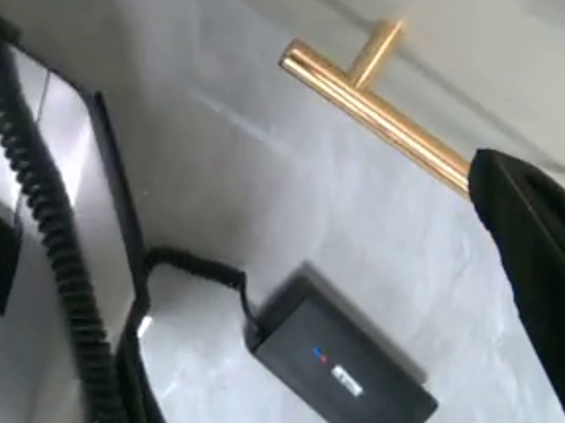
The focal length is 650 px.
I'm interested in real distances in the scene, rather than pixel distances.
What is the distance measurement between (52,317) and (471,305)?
0.507 meters

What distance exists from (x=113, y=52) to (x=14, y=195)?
0.280 meters

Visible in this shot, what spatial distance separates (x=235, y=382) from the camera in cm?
73.3

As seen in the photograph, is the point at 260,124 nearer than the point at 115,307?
No

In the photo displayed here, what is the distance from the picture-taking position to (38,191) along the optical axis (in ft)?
1.293

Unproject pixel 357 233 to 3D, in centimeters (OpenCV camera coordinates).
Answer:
(7.8, 2.3, 72.6)

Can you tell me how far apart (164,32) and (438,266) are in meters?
0.394

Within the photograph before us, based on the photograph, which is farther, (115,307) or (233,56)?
(233,56)

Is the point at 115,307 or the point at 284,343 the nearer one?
the point at 115,307

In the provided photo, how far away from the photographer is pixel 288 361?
70.1cm

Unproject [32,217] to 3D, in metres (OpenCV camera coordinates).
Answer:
(-0.161, 0.004, 0.398)

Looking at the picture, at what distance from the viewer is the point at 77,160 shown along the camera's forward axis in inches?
16.06

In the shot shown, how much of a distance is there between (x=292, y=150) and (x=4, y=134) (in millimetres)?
358

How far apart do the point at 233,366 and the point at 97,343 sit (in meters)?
0.319

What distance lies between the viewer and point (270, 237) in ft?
2.323

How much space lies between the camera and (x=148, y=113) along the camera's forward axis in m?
0.657

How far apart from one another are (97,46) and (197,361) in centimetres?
35.9

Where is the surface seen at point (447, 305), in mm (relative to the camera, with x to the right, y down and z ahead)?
(181, 105, 765)

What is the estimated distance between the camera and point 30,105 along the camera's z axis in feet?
1.290

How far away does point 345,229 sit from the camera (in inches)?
28.46

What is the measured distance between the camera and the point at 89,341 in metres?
0.425
